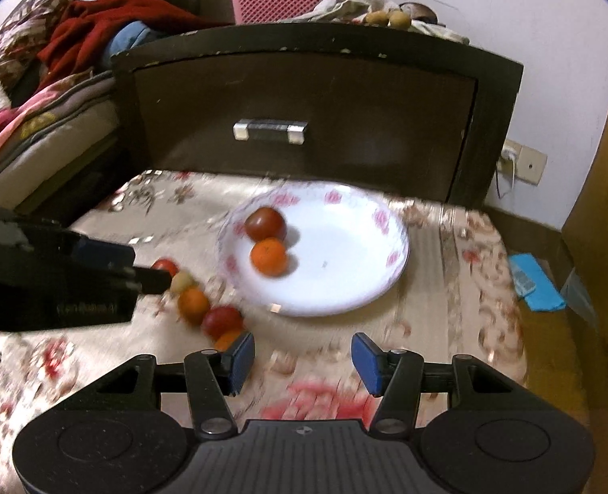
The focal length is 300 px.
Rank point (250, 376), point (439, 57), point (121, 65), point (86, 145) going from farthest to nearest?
1. point (86, 145)
2. point (121, 65)
3. point (439, 57)
4. point (250, 376)

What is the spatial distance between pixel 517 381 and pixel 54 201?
58.9cm

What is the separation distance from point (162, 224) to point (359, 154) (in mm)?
257

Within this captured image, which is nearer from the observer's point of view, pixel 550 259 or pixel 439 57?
pixel 439 57

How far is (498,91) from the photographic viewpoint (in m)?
0.227

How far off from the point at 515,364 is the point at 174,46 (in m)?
0.505

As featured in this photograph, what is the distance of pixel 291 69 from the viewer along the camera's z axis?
0.288 meters

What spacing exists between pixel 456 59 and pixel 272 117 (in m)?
0.219

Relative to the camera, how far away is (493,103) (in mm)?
238

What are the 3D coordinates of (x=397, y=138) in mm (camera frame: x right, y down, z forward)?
(104, -123, 305)

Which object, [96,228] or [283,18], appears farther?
[283,18]

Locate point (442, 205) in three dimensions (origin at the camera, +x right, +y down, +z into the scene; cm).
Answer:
(16.8, -5.3, 33.4)

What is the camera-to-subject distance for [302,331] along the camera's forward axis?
23.7cm

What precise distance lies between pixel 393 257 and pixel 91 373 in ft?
0.976

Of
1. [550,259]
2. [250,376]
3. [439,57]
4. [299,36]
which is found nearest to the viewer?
[250,376]

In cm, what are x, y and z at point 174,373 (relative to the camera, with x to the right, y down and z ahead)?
(-3.9, 3.7, 7.7)

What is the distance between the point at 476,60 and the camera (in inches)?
8.49

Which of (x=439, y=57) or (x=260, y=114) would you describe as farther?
(x=260, y=114)

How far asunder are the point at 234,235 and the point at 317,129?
0.155m

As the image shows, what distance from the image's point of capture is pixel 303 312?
0.698ft

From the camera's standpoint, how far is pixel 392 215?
290mm

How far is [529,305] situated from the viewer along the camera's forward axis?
0.562m

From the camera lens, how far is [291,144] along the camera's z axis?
350mm
